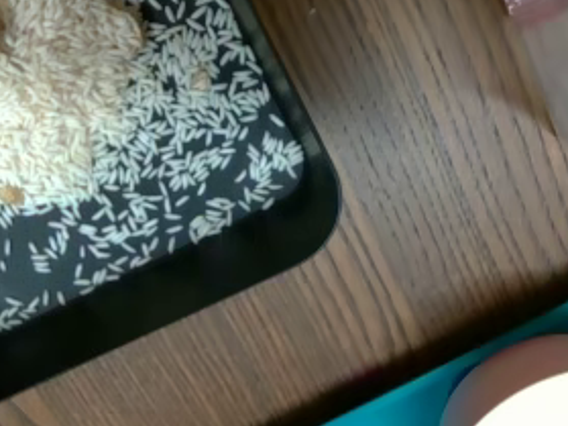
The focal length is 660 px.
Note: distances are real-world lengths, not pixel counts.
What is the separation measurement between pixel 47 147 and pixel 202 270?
74 millimetres

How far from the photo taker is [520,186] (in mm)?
264

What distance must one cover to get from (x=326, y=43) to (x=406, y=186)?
0.064m

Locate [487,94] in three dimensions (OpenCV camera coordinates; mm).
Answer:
(78, -45, 251)

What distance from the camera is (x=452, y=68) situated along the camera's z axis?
0.809ft

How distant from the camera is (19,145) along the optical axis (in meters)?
0.237

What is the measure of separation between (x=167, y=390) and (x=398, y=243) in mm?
119

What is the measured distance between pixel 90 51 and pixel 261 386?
0.157 m

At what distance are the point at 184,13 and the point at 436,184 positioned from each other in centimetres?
11.7

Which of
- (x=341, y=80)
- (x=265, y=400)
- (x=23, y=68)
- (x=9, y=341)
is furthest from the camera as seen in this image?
(x=265, y=400)

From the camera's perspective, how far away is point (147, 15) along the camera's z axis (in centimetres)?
23.2

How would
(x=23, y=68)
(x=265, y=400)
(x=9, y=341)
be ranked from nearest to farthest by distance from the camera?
(x=23, y=68) → (x=9, y=341) → (x=265, y=400)

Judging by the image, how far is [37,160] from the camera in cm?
24.2

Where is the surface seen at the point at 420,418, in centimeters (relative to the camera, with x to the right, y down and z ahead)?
(6.0, 9.1, 29.4)

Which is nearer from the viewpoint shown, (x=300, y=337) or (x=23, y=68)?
(x=23, y=68)

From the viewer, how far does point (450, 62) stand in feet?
0.806

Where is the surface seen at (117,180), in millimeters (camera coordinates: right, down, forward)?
(-64, -13, 253)

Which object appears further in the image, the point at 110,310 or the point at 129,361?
the point at 129,361

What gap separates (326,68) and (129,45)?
72 millimetres

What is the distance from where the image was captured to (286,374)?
0.952ft

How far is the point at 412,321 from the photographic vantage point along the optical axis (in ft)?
0.930

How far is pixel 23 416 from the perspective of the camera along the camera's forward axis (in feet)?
0.967

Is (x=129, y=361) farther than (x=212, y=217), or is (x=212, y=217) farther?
(x=129, y=361)
